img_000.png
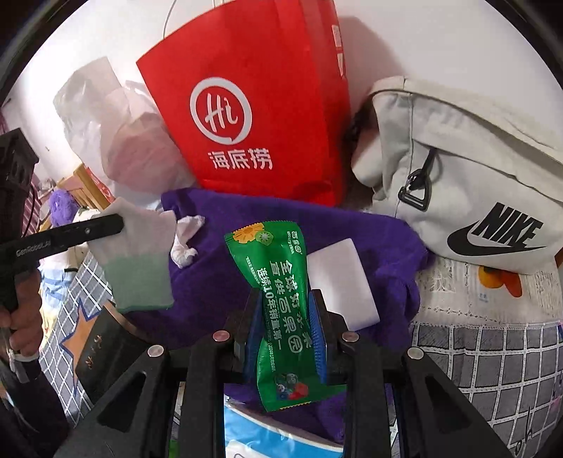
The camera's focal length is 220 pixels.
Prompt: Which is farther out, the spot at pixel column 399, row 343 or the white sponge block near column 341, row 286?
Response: the white sponge block near column 341, row 286

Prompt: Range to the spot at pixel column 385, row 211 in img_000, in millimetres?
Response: about 219 millimetres

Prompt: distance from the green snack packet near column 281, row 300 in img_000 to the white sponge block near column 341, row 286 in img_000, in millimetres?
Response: about 76 millimetres

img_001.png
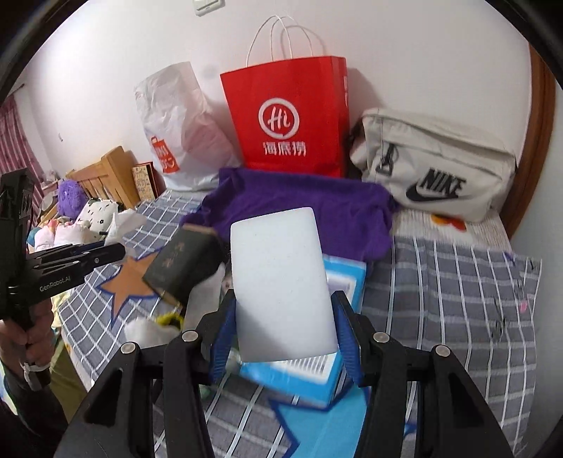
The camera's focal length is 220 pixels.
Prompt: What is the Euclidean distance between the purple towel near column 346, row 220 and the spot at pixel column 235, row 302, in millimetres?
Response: about 296 millimetres

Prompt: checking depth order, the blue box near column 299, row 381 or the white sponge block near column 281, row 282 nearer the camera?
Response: the white sponge block

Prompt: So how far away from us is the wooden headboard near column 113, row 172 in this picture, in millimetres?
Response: about 721 millimetres

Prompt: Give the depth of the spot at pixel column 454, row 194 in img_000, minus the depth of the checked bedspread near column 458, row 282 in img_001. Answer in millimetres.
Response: -99 millimetres

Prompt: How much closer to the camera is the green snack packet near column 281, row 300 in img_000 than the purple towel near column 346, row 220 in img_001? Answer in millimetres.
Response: 244 millimetres

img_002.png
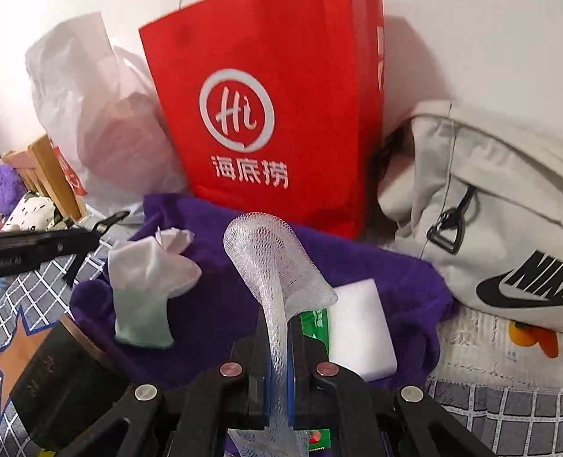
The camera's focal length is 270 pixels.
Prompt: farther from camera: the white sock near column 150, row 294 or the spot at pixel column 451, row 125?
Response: the white sock near column 150, row 294

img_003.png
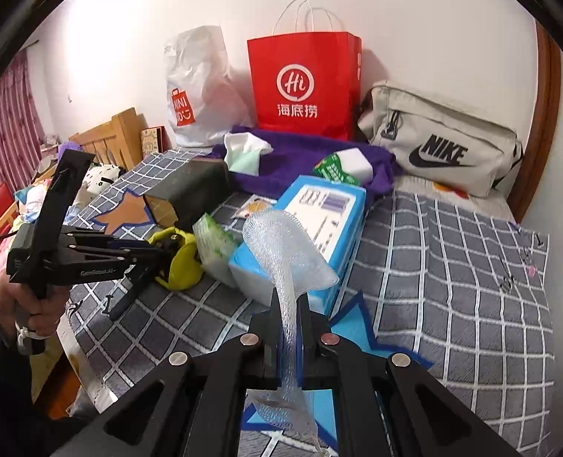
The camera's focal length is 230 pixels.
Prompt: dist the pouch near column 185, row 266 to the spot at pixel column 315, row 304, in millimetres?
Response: about 150 millimetres

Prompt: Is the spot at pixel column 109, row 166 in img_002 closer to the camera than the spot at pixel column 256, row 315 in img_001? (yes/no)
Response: no

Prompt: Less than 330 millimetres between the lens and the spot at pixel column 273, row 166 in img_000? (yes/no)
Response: yes

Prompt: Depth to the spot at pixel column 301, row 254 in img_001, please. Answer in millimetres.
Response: about 109 millimetres

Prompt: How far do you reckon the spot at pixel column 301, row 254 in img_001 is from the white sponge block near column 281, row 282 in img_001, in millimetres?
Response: about 17 millimetres

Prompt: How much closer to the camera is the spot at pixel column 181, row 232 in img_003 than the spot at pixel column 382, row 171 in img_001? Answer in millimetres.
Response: 77 millimetres

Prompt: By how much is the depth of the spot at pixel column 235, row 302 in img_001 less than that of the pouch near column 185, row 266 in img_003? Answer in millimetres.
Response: 127 millimetres

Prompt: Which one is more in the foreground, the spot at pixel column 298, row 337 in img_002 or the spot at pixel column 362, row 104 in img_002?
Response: the spot at pixel column 298, row 337 in img_002

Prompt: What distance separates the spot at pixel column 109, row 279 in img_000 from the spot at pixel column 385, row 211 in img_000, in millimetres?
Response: about 293 millimetres

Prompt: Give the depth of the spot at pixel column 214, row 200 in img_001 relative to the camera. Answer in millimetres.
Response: about 430 millimetres

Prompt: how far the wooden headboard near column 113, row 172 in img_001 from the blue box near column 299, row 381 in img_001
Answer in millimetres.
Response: about 1069 millimetres

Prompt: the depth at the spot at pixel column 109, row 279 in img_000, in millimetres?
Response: about 155 millimetres

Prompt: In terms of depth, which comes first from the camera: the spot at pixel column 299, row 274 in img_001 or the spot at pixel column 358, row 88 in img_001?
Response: the spot at pixel column 299, row 274 in img_001

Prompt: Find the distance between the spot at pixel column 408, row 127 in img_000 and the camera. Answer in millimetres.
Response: about 155 millimetres

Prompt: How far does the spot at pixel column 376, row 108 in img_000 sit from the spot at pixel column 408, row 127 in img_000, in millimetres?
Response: about 35 millimetres

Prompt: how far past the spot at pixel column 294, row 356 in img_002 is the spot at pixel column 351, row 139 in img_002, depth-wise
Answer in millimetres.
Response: about 129 millimetres

